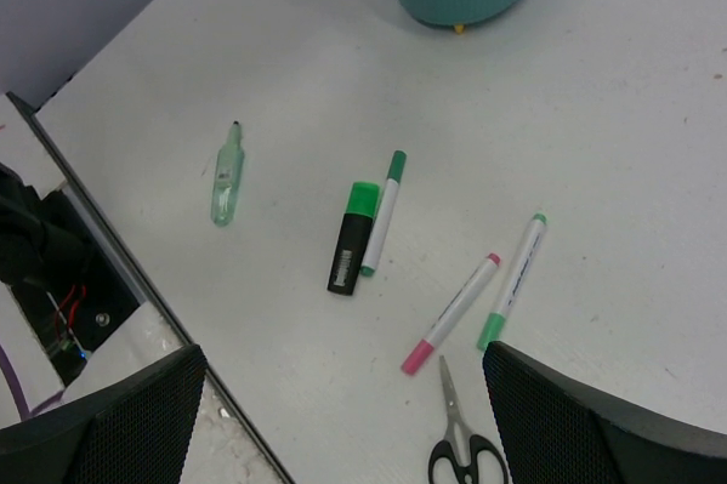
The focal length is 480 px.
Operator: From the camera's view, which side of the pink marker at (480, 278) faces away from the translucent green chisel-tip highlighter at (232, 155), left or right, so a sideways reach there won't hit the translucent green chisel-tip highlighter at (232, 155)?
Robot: right
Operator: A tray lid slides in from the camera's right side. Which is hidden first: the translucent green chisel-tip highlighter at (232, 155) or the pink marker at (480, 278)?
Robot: the pink marker
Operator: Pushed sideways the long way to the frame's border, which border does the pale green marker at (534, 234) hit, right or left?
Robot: left
